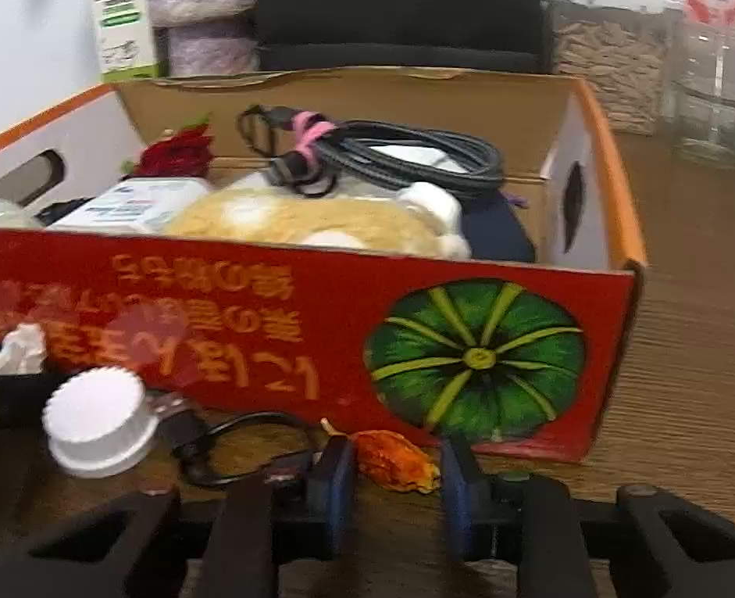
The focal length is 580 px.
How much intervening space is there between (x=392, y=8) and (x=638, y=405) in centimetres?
39.7

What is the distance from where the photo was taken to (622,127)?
0.448 metres

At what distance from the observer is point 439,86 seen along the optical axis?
33.4 centimetres

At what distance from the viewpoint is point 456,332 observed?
0.489 ft

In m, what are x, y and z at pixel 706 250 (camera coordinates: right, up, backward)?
(0.187, 0.028, -0.282)

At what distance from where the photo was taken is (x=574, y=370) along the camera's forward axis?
0.482 ft

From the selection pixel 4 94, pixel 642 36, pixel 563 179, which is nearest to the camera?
pixel 563 179

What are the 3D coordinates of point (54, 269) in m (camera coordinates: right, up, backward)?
(-0.105, 0.010, -0.175)

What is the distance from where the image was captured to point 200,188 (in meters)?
0.269

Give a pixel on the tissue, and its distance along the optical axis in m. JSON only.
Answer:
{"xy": [14, 347], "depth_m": 0.187}

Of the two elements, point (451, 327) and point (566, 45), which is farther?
point (566, 45)

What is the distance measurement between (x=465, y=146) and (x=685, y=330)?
0.132 metres

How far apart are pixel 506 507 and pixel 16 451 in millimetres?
180

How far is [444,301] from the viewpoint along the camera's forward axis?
0.144 meters

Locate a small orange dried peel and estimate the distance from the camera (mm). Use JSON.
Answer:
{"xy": [397, 456], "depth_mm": 165}

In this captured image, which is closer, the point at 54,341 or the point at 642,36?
the point at 54,341

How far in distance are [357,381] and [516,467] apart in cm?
5.6

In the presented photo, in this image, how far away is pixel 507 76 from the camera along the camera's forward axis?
0.319 m

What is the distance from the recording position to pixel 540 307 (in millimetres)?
138
